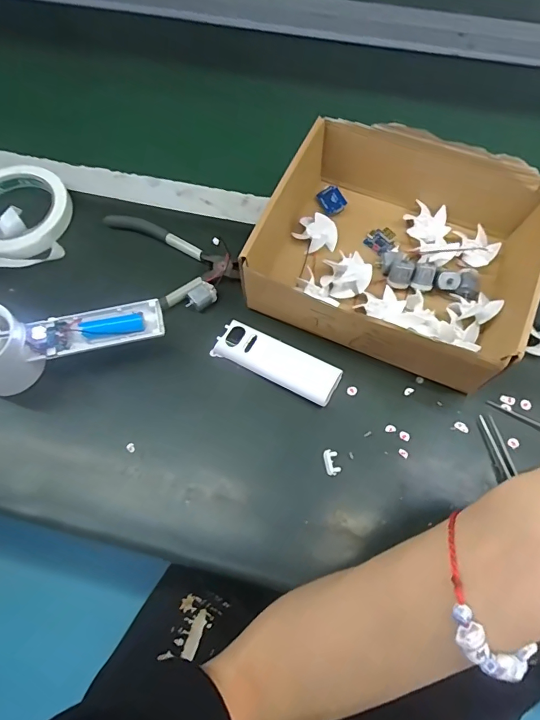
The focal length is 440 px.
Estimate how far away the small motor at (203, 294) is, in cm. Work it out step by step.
Endpoints: (186, 306), (214, 286)
Real size ≈ 3.0 cm
Size in the image = sqrt((214 - 186)^2 + (306 - 286)^2) = 34 px
Distance from the camera = focal length * real size / size in the image = 440 * 3.0 / 34 = 38.8 cm
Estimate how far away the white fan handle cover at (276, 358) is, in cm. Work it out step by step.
Endpoints: (217, 337), (334, 391)
Real size ≈ 10.6 cm
Size in the image = sqrt((334 - 217)^2 + (391 - 337)^2) = 129 px
Distance from the camera = focal length * real size / size in the image = 440 * 10.6 / 129 = 36.2 cm
